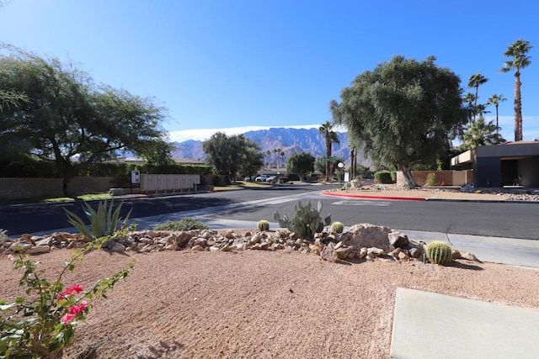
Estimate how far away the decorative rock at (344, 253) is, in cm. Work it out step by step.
Edge pixels: (335, 251), (353, 251)
Real size ≈ 32.3 cm
Size in the image = 353 − 335 = 18 px
Focal length ≈ 300 px
Depth = focal length × real size / size in the image = 300 × 32.3 / 18 = 538.3 cm
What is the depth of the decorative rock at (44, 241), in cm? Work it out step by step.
Edge pixels: (35, 244), (51, 240)
Real size ≈ 34.9 cm
Size in the image = √((51 − 35)² + (244 − 240)²) = 16 px
Depth = focal length × real size / size in the image = 300 × 34.9 / 16 = 654.4 cm
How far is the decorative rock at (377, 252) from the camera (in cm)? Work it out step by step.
Edge pixels: (367, 250), (385, 253)
Real size ≈ 34.7 cm
Size in the image = √((385 − 367)² + (253 − 250)²) = 18 px
Depth = focal length × real size / size in the image = 300 × 34.7 / 18 = 578.3 cm
